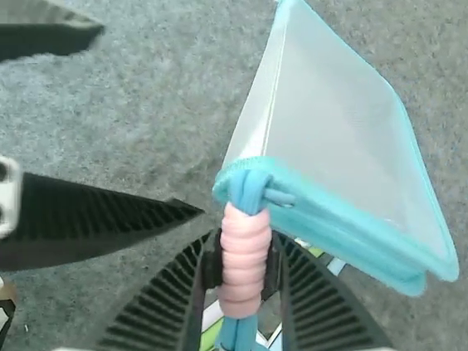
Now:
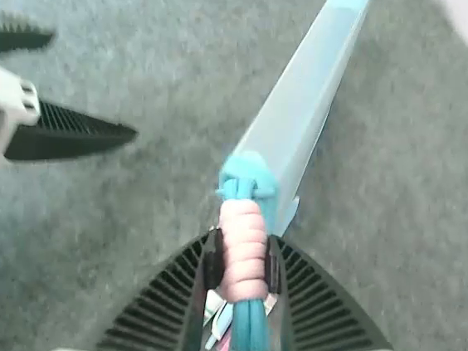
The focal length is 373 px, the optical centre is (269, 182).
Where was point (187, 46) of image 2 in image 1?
[249, 60]
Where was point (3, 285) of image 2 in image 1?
[36, 307]
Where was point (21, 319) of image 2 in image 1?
[51, 344]
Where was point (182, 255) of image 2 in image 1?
on the gripper
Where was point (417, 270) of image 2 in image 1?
out of view
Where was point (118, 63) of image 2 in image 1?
[174, 75]
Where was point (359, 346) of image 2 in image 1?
on the gripper
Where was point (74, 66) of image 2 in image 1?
[128, 76]
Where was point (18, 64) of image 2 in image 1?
[71, 69]
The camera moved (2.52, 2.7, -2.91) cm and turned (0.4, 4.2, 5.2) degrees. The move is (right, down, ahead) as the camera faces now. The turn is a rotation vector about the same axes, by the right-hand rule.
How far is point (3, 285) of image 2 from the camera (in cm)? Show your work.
Same point in image 1: (36, 307)
Lens distortion: small
Without the rotation = (36, 307) rotated by (-0.4, -4.2, -5.2) degrees = (9, 339)
Parallax in y = 339 - 285 = 54 px
Pixels from centre = 339 - 182 = 157 px
Depth = (focal length * move down - pixels from centre * move ahead) / parallax = (373 * 2.7 - 157 * (-2.91)) / 54 = (1007.1 - (-456.87)) / 54 = 1463.97 / 54 = 27.1 cm
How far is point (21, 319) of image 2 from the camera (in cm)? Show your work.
Same point in image 1: (51, 344)
Lens distortion: small
Without the rotation = (51, 344) rotated by (-0.4, -4.2, -5.2) degrees = (29, 376)
Parallax in y = 376 - 319 = 57 px
Pixels from centre = 376 - 182 = 194 px
Depth = (focal length * move down - pixels from centre * move ahead) / parallax = (373 * 2.7 - 194 * (-2.91)) / 57 = (1007.1 - (-564.54)) / 57 = 1571.64 / 57 = 27.6 cm
